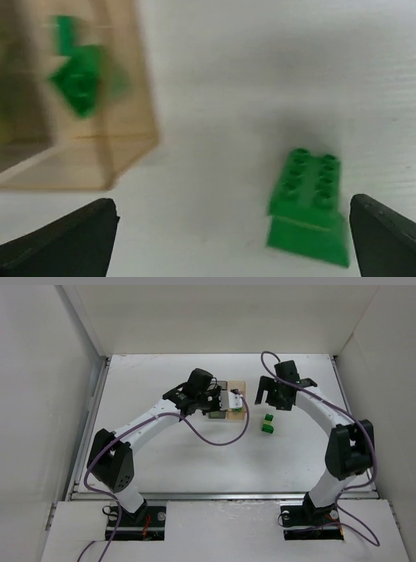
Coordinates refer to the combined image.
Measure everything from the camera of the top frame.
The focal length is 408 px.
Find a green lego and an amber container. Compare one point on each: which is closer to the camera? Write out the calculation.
Green lego: at (308, 206), depth ≈ 18.3 cm
Amber container: at (126, 56), depth ≈ 24.6 cm
Comparison: 18.3 < 24.6
Closer: green lego
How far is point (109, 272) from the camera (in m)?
0.308
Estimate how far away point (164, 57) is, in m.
0.241
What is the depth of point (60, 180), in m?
0.216
